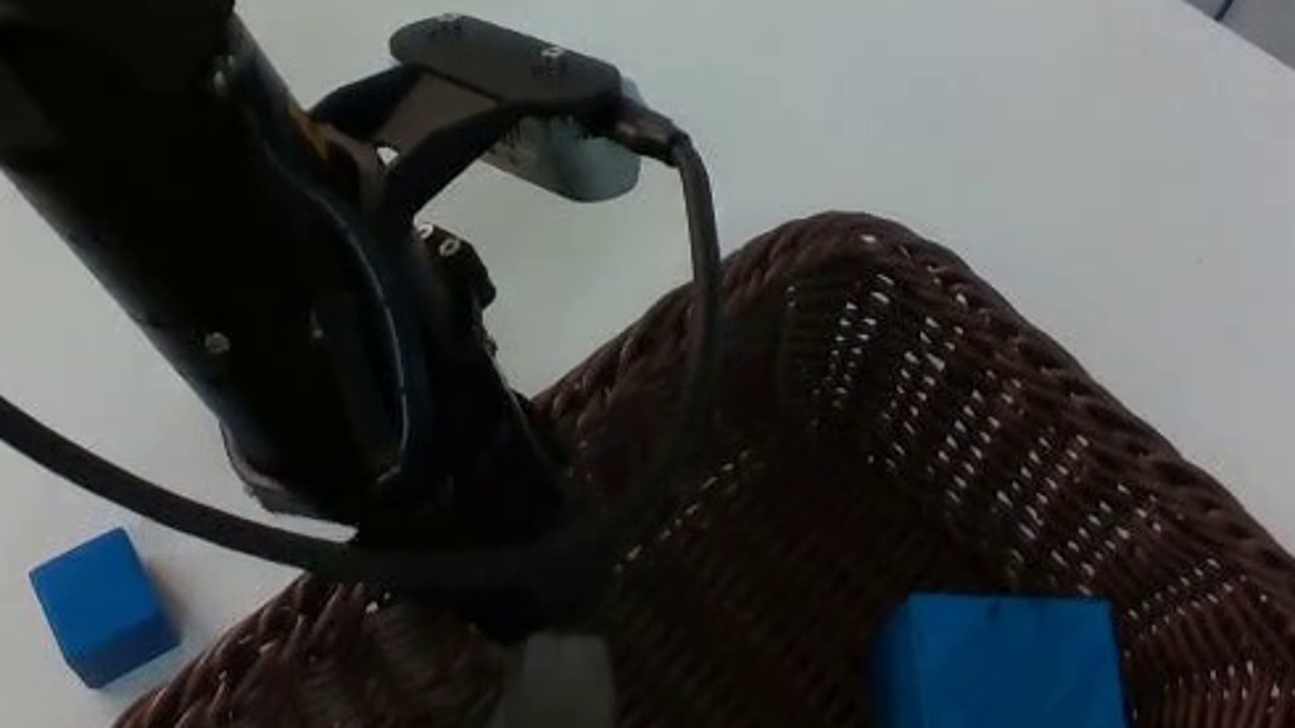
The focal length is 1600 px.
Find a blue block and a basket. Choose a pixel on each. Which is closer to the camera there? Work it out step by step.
Blue block: pixel (1003, 716), depth ≈ 39.1 cm
Basket: pixel (903, 439), depth ≈ 47.8 cm
Comparison: 39.1 < 47.8
Answer: blue block
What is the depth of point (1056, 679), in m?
0.395
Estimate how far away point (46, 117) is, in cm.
28.2
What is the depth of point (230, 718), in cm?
39.4
